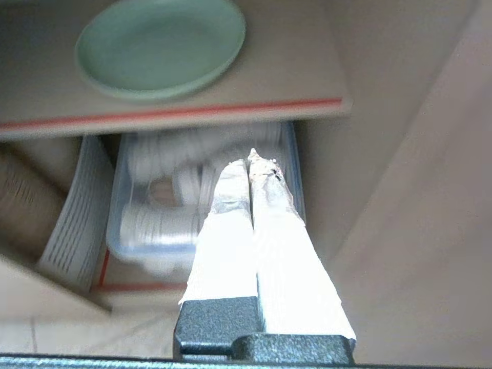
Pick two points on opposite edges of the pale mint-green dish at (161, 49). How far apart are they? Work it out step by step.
Real size ≈ 20.2 cm
Edges: (75, 49), (239, 49)
Apparent size = 239 − 75 = 164 px
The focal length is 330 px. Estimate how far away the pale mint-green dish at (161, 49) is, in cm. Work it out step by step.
Distance from the camera = focal length × real size ÷ apparent size = 330 × 20.2 ÷ 164 = 40.6 cm
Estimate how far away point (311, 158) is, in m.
0.523
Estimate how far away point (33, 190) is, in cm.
56.8
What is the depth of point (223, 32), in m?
0.405
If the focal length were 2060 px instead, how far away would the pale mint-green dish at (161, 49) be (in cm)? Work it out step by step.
Distance from the camera = focal length × real size ÷ apparent size = 2060 × 20.2 ÷ 164 = 253.7 cm
